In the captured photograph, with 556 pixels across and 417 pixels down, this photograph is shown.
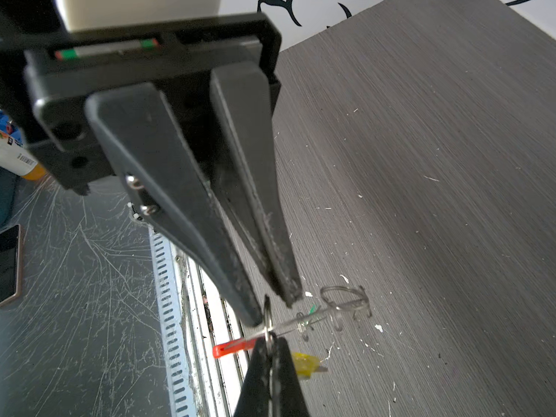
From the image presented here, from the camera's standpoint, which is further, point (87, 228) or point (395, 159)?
point (87, 228)

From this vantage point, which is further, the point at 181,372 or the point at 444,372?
the point at 181,372

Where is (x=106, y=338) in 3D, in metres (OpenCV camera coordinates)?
(-0.291, 0.207, 0.412)

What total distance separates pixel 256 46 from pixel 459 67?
560 mm

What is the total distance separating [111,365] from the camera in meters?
0.395

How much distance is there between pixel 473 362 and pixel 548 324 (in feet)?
0.338

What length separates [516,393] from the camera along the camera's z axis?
11.94 inches

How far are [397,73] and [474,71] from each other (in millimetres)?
134

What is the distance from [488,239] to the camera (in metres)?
0.370

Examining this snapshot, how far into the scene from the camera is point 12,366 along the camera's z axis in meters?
0.422

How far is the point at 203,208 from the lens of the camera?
79 millimetres

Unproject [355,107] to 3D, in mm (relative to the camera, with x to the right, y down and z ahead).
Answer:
(153, -189, 502)

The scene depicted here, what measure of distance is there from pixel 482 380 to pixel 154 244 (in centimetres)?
52.6

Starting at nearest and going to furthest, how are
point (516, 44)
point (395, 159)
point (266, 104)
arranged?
point (266, 104)
point (395, 159)
point (516, 44)

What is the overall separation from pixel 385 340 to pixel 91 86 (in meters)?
0.396

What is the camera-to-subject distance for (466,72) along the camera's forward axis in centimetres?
48.6

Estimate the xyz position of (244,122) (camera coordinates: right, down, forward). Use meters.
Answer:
(-0.013, -0.030, 0.091)

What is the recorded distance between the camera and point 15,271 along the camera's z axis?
1.613ft

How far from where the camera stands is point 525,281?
0.343 meters

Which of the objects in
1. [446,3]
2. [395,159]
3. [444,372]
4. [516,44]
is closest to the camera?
[444,372]

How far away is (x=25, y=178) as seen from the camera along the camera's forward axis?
580mm

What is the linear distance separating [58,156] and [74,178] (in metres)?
0.013

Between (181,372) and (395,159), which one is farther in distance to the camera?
(395,159)
